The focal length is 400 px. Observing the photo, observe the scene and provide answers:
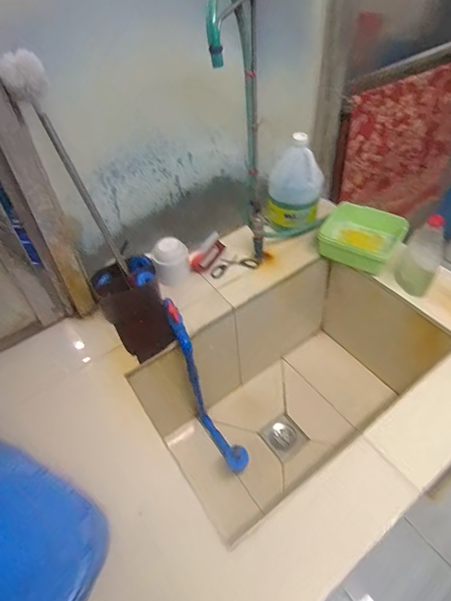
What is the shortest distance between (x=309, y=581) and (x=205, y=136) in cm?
90.6

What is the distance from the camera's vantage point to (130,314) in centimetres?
98.2

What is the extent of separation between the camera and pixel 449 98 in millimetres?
1472

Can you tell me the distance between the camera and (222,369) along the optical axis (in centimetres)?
117.8

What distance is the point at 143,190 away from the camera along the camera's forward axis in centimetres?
93.6

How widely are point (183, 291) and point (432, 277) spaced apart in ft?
2.002

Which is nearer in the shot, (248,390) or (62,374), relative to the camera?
(62,374)

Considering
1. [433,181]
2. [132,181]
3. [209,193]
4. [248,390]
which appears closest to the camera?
[132,181]

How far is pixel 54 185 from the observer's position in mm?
764

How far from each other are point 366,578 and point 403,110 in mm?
1517

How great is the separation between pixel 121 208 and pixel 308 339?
0.776 metres

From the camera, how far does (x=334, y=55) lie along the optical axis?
1009mm

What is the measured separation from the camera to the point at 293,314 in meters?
1.238

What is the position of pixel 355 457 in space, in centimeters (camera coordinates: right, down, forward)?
(23.4, 28.0, 77.1)

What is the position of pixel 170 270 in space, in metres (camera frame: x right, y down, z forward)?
(-0.146, -0.084, 1.028)

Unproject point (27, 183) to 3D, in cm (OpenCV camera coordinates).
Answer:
(-37.8, -22.4, 71.2)

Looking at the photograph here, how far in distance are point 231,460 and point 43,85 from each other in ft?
3.139

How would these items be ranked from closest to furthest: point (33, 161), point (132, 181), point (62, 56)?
point (62, 56)
point (33, 161)
point (132, 181)

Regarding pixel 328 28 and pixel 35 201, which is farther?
pixel 328 28

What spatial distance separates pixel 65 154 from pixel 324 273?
77.5 cm

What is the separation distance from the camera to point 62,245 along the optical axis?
87.5 centimetres

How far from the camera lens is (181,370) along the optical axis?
103.4 centimetres
